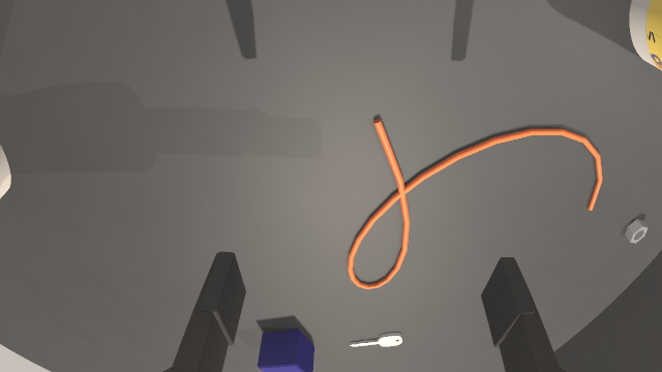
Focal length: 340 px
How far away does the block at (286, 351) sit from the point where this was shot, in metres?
around 0.287m
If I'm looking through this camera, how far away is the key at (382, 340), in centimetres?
around 31.0cm
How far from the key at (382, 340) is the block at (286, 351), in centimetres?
around 9.5cm
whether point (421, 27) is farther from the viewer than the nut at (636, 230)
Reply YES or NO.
NO
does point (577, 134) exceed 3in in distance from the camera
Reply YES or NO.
YES
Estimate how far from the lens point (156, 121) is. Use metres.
around 0.176m
